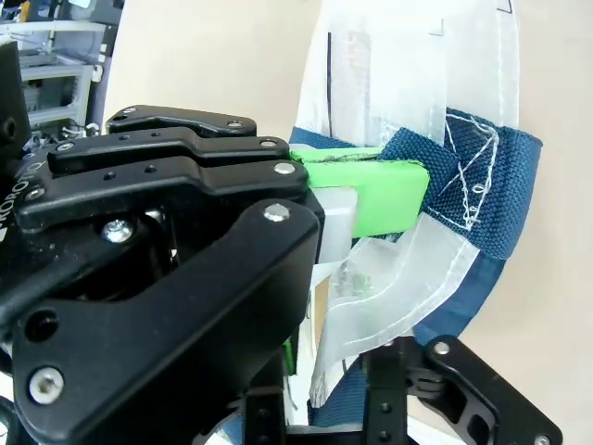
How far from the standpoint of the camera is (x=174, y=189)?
0.083m
